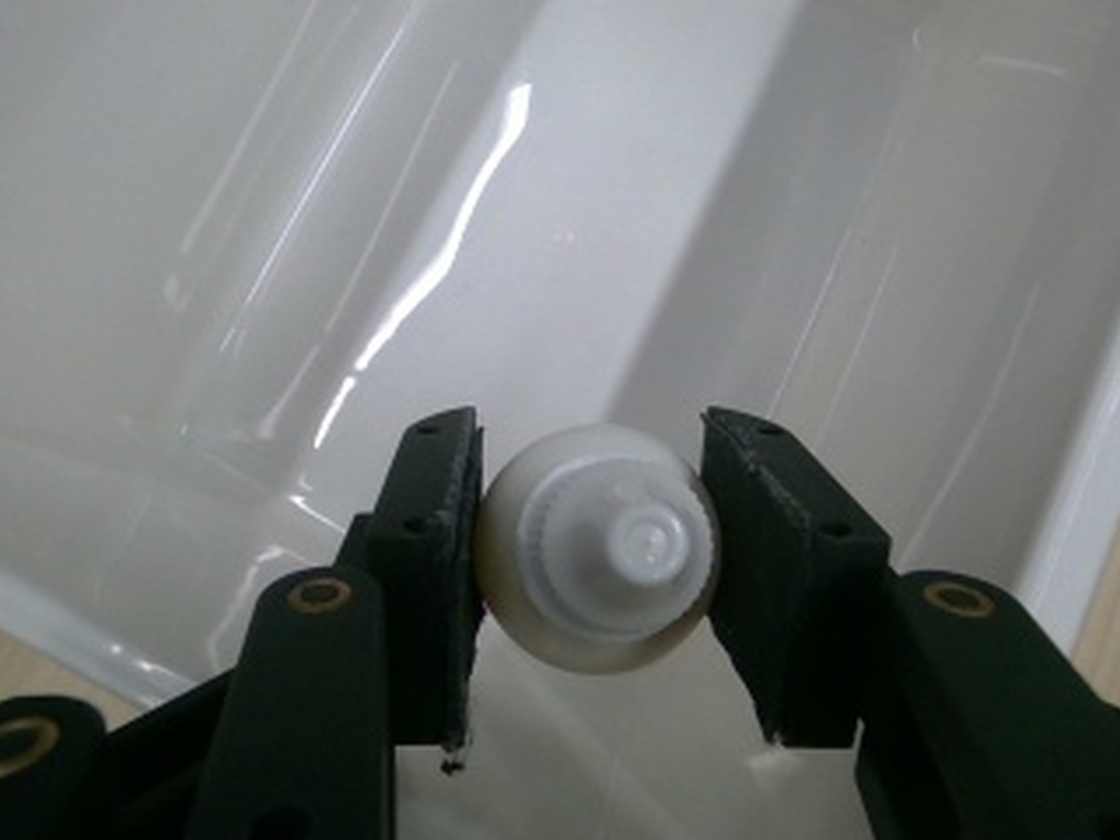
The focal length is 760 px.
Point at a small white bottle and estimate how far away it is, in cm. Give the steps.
Position in the image: (593, 530)
Endpoints: (596, 425), (596, 670)
Span in pixels = 670 - 425 = 245 px
Physical span ~ 2.8 cm
Depth = focal length * physical span / span in pixels = 760 * 2.8 / 245 = 8.7 cm
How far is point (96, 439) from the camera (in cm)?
22.1
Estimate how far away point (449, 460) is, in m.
0.09
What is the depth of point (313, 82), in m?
0.23
